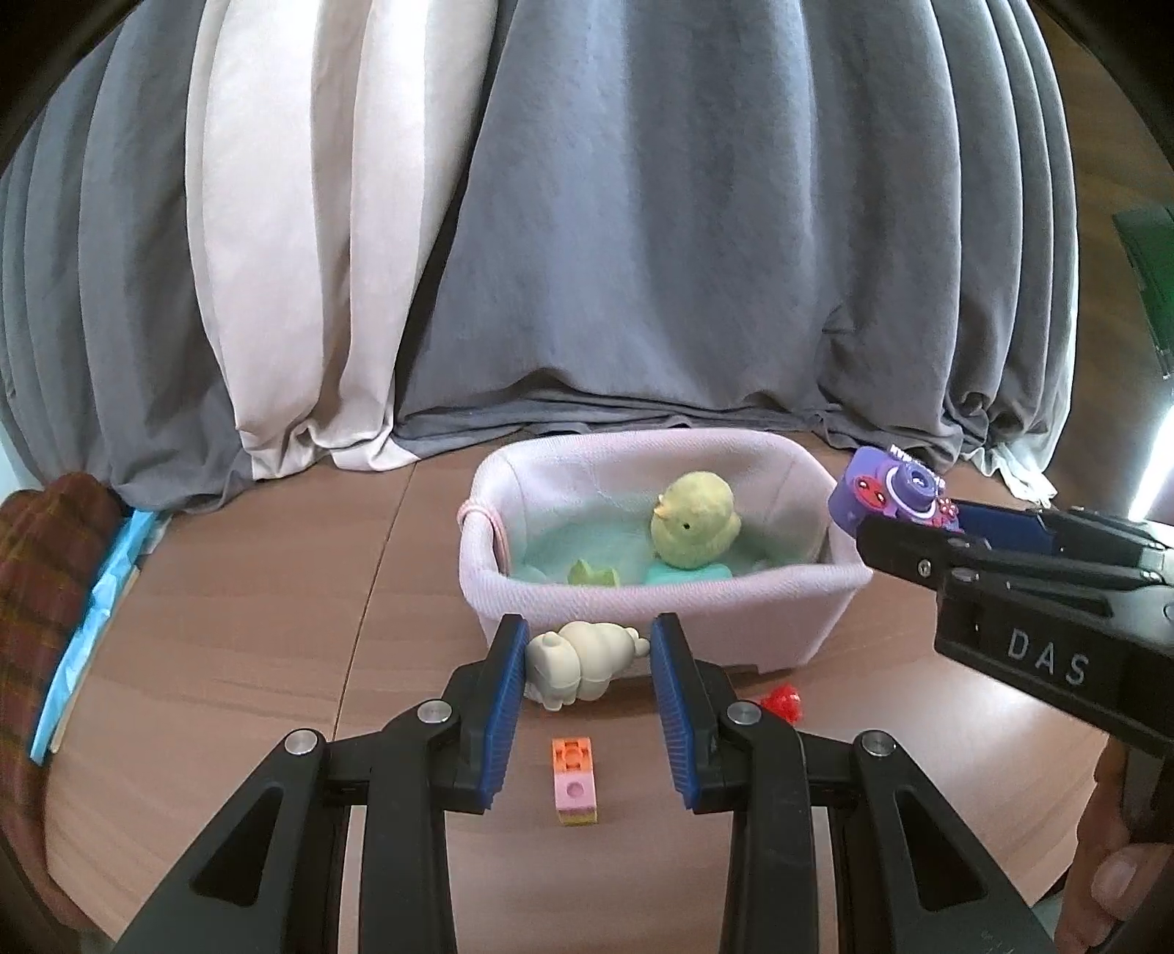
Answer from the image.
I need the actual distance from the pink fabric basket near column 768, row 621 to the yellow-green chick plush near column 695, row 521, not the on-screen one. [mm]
Roughly 78 millimetres

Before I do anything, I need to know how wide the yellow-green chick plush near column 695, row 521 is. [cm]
Roughly 5.7 centimetres

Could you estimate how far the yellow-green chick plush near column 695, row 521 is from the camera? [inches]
Roughly 10.7 inches

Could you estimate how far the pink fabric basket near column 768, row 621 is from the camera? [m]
Roughly 0.221 metres

